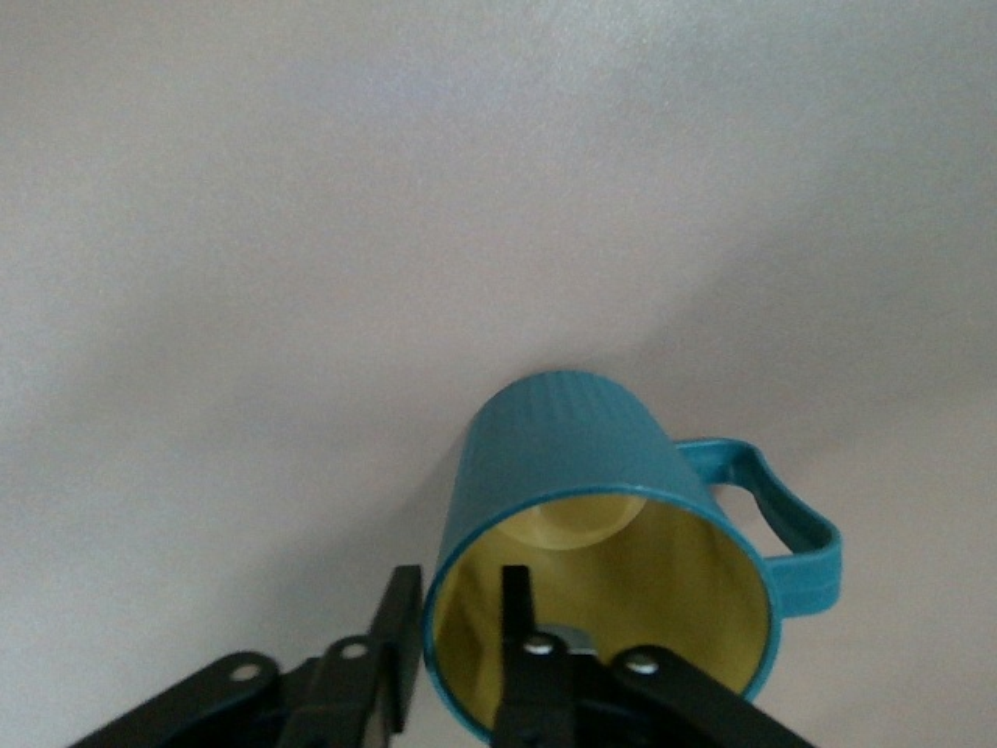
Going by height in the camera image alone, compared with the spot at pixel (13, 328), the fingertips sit lower.
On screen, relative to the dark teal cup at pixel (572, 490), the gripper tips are lower.
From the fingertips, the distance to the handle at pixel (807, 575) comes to 0.087 m.
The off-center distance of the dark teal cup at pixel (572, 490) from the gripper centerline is 0.025 m right.
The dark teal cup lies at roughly 0.125 m from the camera.
